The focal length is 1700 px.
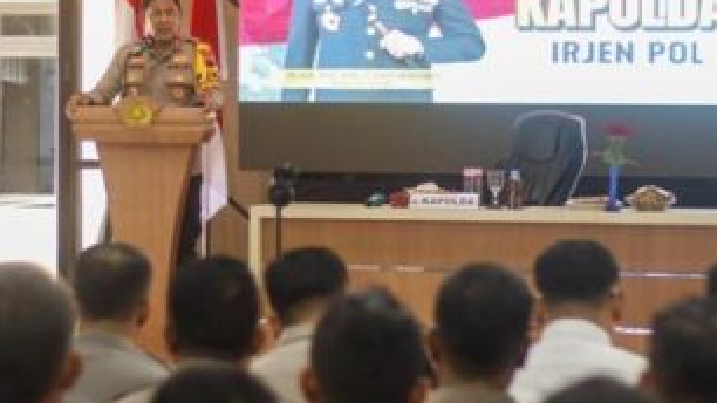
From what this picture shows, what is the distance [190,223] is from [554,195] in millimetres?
1817

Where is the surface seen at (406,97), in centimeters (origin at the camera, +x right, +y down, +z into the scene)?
(24, -51, 836)

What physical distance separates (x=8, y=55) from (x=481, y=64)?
322cm

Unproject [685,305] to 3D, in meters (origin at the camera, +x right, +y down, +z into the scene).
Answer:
(0.44, 0.14, 2.29)

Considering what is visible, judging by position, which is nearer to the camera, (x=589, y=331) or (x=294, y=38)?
(x=589, y=331)

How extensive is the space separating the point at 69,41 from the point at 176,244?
404 centimetres

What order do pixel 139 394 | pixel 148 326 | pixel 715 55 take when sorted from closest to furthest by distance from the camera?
1. pixel 139 394
2. pixel 148 326
3. pixel 715 55

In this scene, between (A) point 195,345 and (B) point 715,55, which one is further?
(B) point 715,55

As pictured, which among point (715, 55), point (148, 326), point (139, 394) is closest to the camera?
point (139, 394)

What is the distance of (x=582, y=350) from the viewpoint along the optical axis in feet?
11.0

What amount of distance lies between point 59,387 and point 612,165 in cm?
475

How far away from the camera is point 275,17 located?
27.8ft

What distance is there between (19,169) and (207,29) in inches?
89.8

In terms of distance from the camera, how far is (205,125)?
5971 mm

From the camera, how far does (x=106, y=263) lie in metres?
3.29

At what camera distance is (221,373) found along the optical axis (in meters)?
1.81

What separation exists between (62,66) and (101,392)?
6.97 metres

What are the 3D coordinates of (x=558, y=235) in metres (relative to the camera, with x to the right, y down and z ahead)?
(0.81, 0.14, 6.86)

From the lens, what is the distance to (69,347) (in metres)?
2.44

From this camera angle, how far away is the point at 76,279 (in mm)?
3362

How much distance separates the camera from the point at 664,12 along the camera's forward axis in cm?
810

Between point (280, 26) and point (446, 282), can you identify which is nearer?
point (446, 282)

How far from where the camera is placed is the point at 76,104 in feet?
20.1
